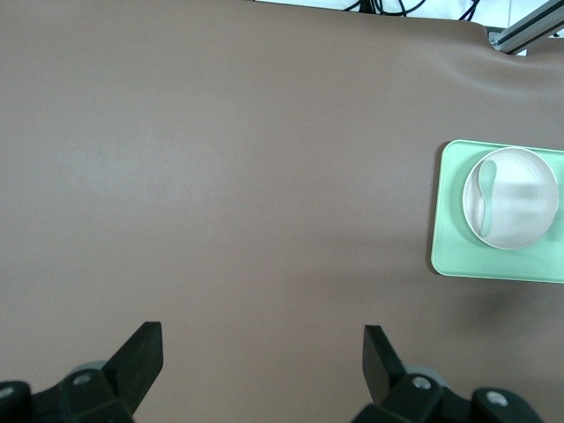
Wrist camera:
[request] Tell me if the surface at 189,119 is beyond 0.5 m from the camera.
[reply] yes
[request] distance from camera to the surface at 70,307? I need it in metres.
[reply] about 0.617 m
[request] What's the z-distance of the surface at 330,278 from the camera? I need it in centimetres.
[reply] about 65.7 cm
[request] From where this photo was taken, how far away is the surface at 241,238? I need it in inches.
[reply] about 25.1 in
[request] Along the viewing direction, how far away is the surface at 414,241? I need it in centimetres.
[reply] about 66.8 cm
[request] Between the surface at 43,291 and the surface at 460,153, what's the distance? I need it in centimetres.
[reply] about 82.1 cm
